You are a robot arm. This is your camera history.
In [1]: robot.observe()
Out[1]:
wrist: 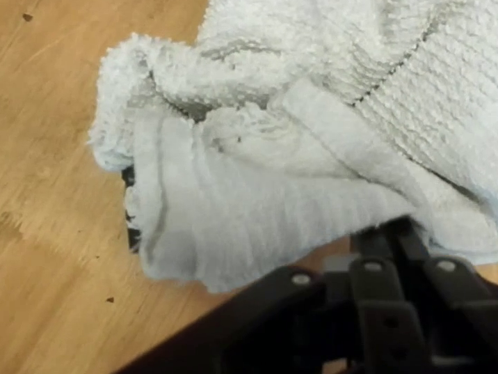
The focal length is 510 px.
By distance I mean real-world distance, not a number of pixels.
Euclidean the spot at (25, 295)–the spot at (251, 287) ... 26 cm
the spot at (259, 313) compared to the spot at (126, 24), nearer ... the spot at (259, 313)
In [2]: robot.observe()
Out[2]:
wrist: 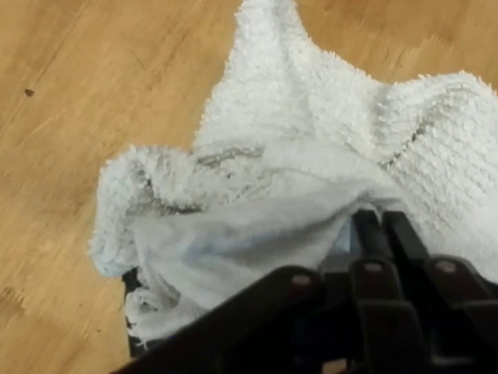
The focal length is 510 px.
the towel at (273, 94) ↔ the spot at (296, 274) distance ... 10 cm
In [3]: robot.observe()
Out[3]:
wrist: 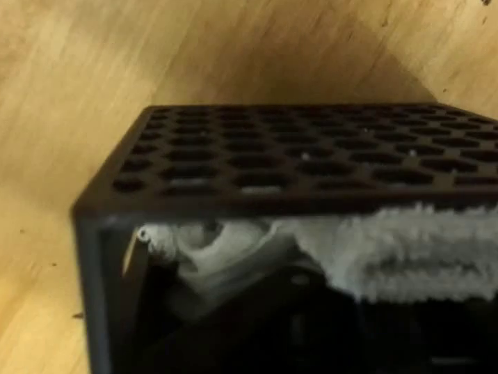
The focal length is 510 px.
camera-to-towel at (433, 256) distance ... 10 cm
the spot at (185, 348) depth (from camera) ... 10 cm
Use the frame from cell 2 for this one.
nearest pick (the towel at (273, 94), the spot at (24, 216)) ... the towel at (273, 94)
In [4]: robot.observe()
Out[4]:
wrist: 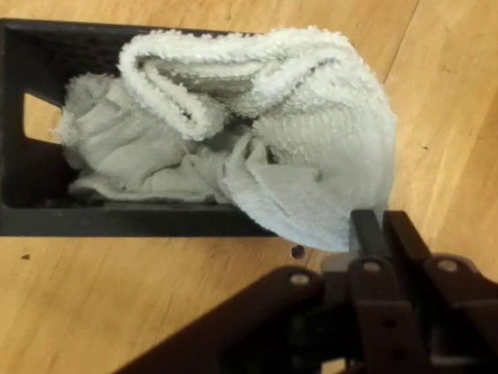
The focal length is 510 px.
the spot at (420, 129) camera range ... 34 cm
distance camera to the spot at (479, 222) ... 34 cm
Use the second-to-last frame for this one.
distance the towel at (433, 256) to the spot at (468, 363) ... 2 cm
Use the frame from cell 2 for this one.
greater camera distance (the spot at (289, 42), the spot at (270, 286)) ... the spot at (289, 42)
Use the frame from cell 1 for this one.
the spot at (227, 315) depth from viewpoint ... 11 cm
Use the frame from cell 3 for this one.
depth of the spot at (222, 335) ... 10 cm
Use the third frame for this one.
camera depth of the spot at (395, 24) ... 22 cm
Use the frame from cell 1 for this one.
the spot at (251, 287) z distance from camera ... 12 cm
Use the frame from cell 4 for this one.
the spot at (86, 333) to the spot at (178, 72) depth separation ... 13 cm
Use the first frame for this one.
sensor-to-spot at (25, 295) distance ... 33 cm
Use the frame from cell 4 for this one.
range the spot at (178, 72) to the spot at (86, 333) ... 20 cm
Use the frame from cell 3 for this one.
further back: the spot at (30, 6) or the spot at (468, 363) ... the spot at (30, 6)
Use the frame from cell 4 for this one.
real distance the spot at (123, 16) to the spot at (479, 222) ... 27 cm
